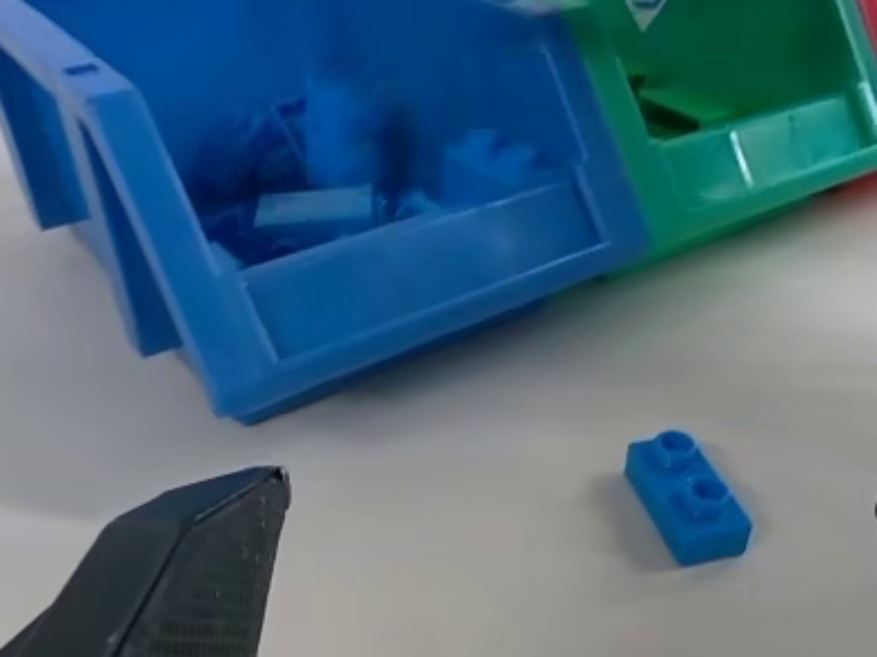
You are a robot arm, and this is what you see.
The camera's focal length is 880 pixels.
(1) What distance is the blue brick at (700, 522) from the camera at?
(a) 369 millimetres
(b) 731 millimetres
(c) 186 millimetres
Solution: (c)
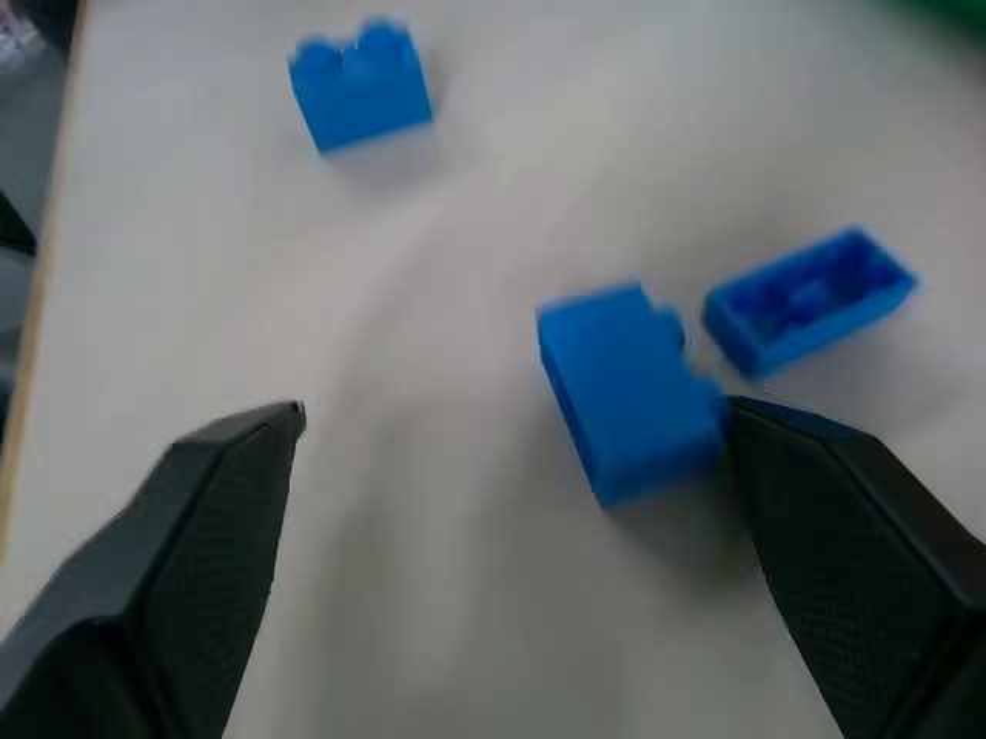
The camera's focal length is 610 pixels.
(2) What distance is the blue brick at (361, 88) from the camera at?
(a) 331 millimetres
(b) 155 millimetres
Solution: (b)
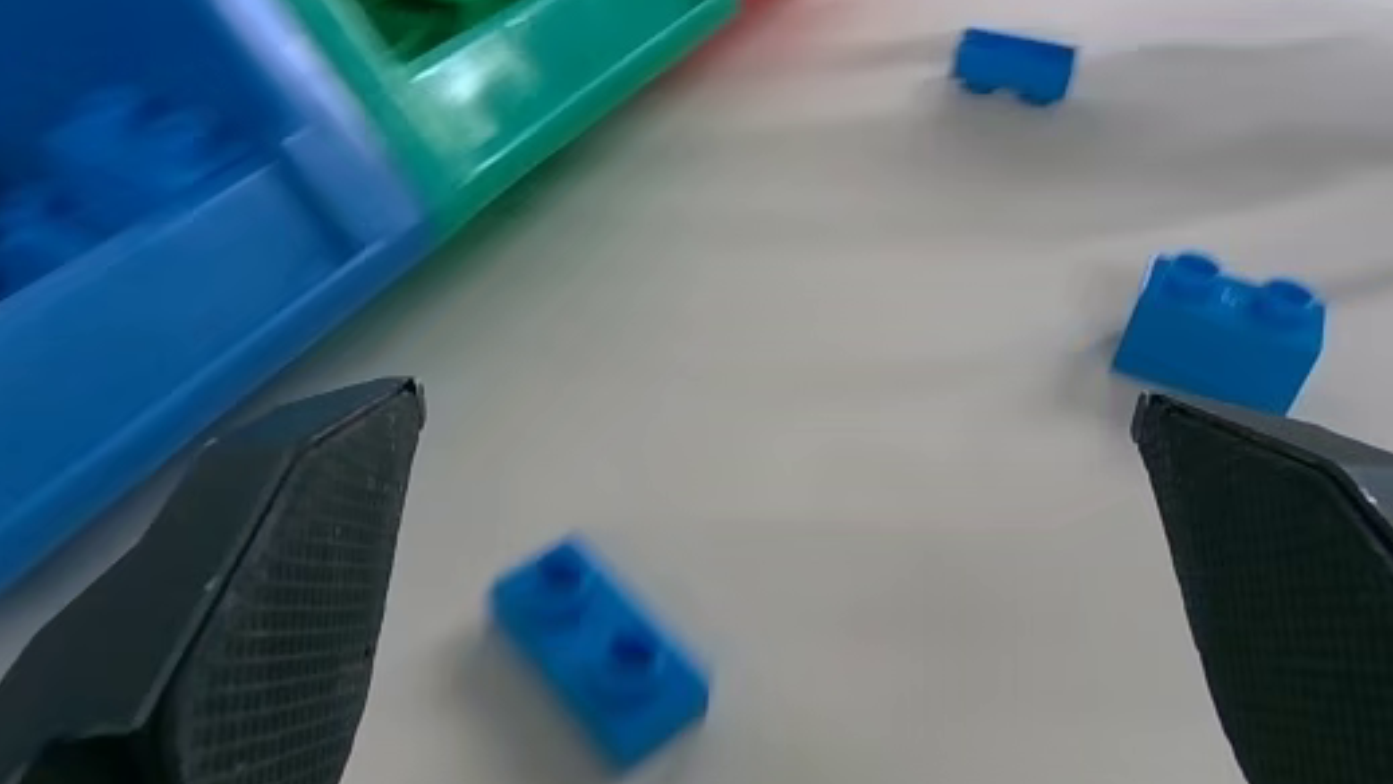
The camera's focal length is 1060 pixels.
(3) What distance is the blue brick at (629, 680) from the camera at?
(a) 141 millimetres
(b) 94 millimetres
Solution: (a)
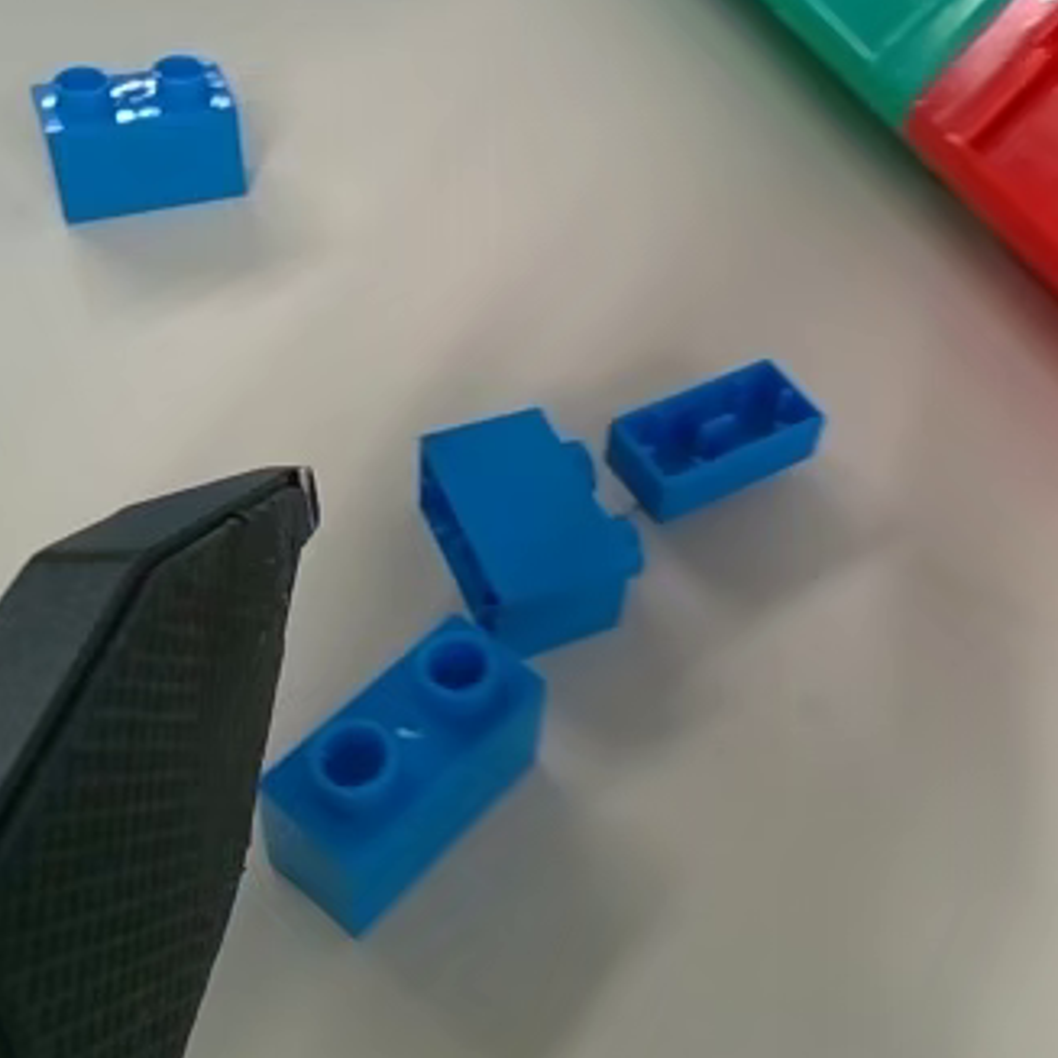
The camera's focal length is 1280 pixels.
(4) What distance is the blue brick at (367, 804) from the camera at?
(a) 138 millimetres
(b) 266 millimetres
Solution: (a)
